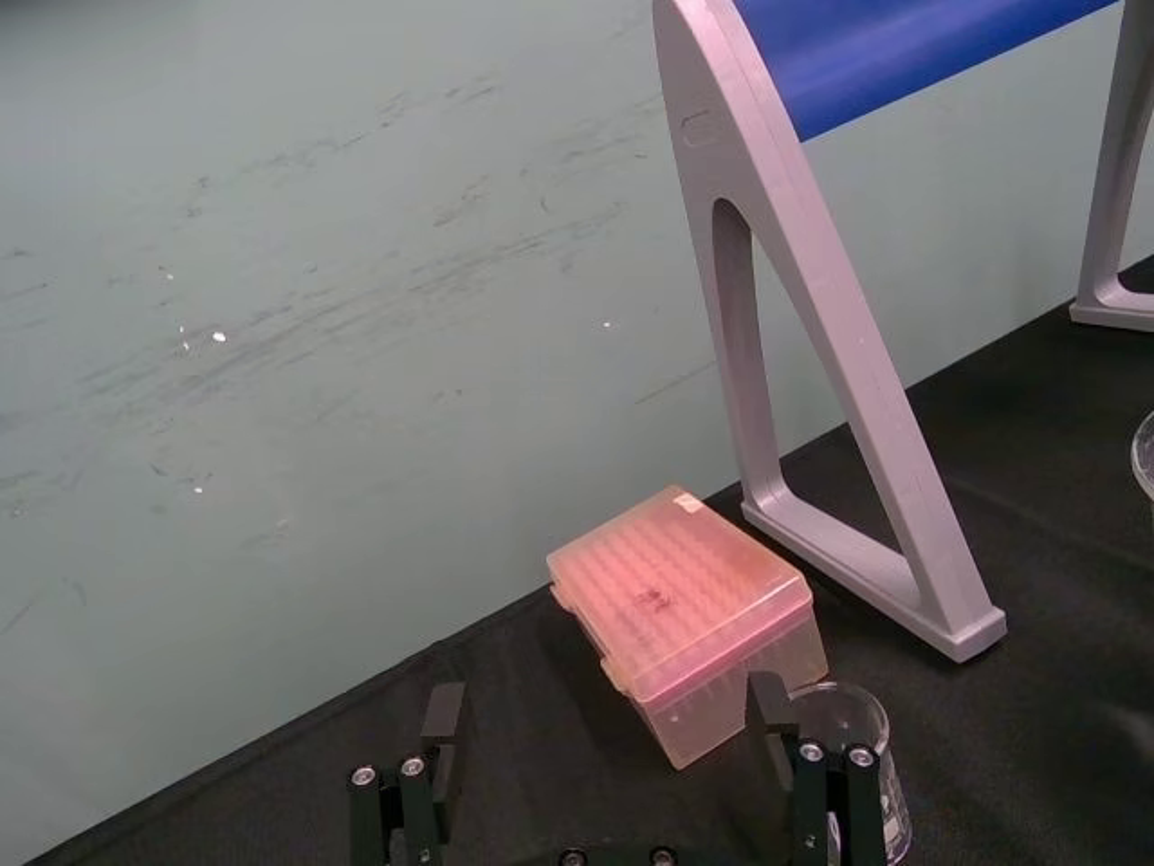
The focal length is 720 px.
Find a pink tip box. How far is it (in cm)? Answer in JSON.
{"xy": [686, 614], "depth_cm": 27.8}
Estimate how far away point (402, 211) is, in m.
0.620
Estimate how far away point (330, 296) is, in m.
0.621
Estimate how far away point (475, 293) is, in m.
0.658
